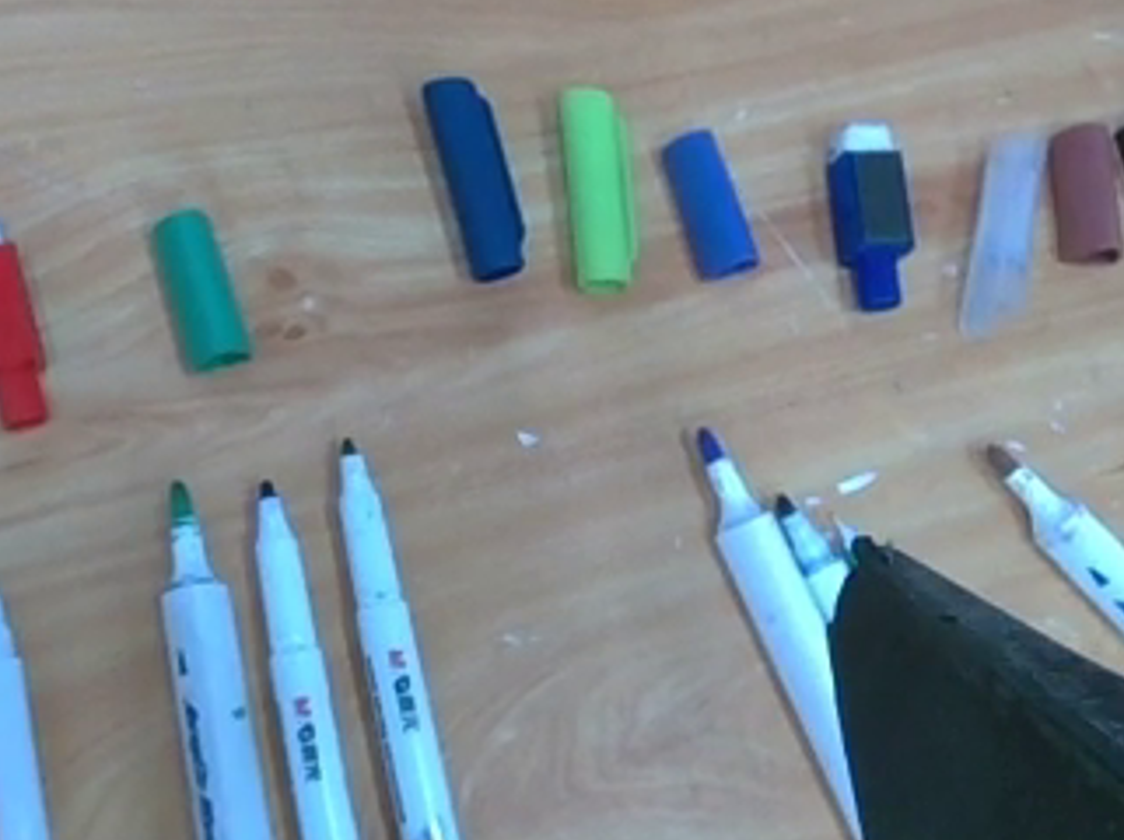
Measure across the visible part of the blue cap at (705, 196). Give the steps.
True size ≈ 3.2 cm
Endpoints: (684, 133), (732, 276)
Size in the image = √((732 - 684)² + (276 - 133)²) = 151 px
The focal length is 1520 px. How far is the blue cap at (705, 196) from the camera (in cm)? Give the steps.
Distance = focal length × true size / size in the image = 1520 × 3.2 / 151 = 32.2 cm
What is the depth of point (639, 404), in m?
0.31
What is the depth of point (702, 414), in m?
0.31
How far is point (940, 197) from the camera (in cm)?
33.3
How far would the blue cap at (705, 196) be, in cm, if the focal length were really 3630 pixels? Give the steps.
Distance = focal length × true size / size in the image = 3630 × 3.2 / 151 = 76.9 cm
